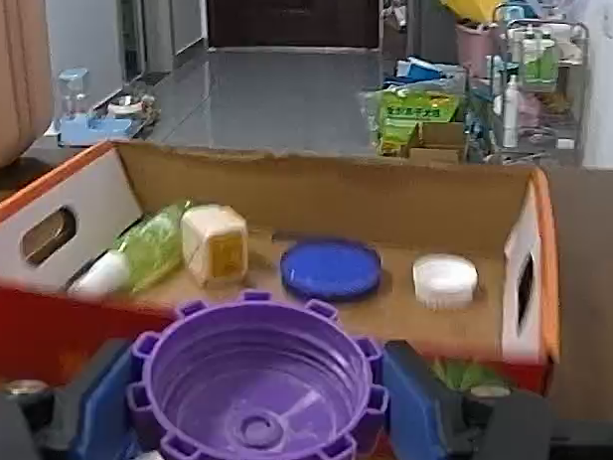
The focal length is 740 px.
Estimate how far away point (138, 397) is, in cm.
12.0
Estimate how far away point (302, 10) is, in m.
4.856
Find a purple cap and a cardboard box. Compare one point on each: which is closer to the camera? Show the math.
Purple cap: at (258, 404), depth: about 13.3 cm
Cardboard box: at (33, 252), depth: about 47.0 cm
Comparison: 13.3 < 47.0
Closer to the camera: purple cap
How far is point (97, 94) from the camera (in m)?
3.485
